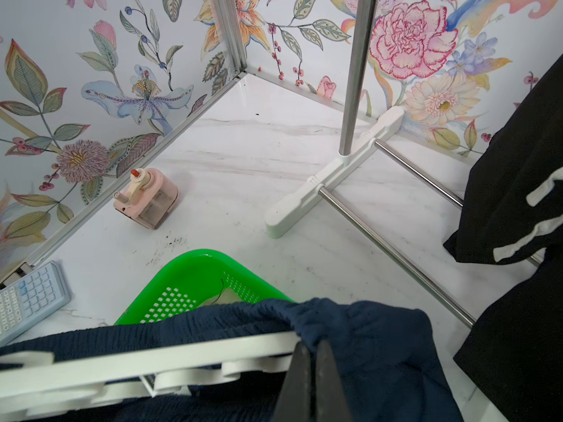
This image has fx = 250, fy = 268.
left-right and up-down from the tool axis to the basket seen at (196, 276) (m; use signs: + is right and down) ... [-0.16, 0.14]
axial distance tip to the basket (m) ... 0.22
